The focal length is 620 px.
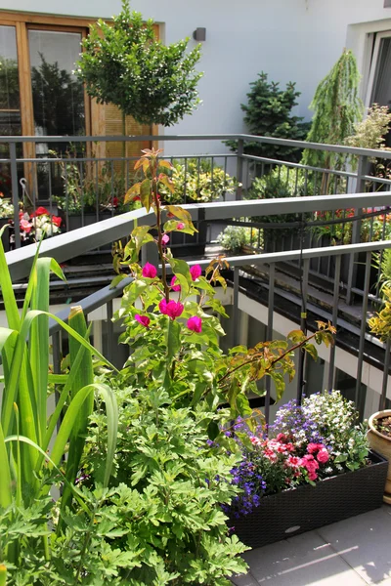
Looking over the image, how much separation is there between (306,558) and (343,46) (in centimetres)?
788

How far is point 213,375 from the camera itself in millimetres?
1576

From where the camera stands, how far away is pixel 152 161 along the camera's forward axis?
1.56 meters

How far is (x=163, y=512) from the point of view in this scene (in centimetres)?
117

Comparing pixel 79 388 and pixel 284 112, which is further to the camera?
pixel 284 112

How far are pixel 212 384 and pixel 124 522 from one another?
0.46 meters

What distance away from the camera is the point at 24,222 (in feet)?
17.7

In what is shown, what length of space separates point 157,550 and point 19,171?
6990 millimetres

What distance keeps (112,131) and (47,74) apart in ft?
3.43

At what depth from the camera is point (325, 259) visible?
197 inches

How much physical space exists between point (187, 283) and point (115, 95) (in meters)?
4.94

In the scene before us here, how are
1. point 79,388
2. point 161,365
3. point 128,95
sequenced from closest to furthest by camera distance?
point 79,388
point 161,365
point 128,95

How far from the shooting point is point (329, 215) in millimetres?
5344

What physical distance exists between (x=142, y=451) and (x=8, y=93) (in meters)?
6.98

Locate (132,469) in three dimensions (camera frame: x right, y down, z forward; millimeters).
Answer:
(-130, 364, 1271)

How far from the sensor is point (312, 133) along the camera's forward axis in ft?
23.0

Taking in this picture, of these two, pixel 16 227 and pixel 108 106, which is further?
pixel 108 106

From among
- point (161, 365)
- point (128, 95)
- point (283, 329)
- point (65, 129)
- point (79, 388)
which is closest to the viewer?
point (79, 388)

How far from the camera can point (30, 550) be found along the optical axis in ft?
3.59

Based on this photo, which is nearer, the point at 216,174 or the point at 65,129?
the point at 216,174

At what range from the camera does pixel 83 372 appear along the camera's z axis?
51.8 inches

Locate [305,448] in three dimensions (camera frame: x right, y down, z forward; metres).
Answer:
(0.36, 0.51, 2.00)

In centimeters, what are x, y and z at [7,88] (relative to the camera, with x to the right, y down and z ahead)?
(-224, -243, 734)
